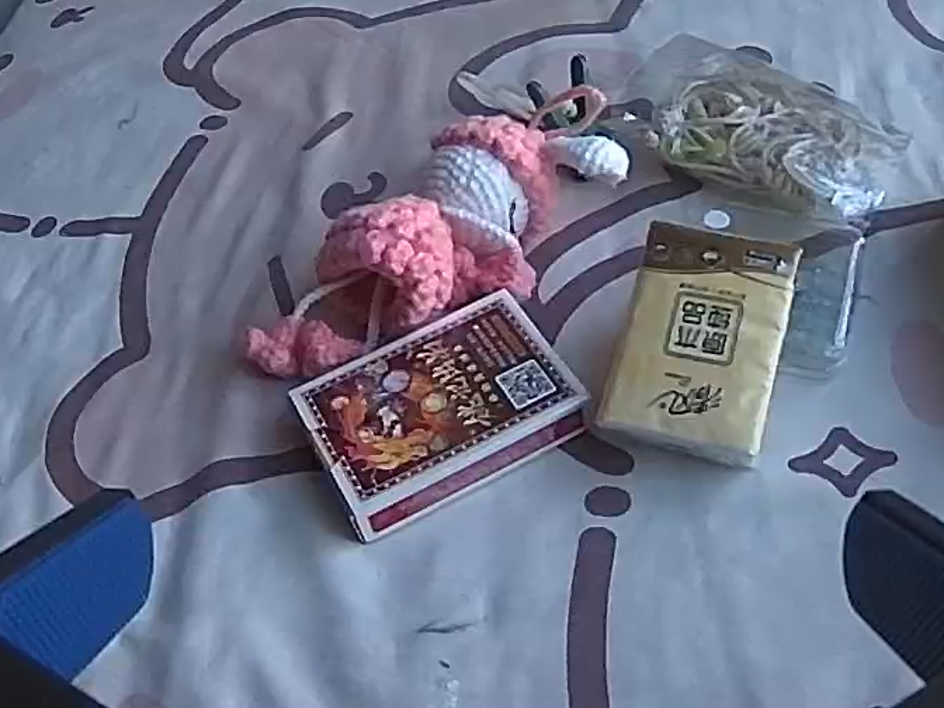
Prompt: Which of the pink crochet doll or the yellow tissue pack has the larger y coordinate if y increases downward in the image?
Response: the yellow tissue pack

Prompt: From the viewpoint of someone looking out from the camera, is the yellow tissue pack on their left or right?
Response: right

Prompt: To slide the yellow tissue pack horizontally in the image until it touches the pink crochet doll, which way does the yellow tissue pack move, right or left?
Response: left

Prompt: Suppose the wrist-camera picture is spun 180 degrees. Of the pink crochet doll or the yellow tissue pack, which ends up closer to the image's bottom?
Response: the pink crochet doll

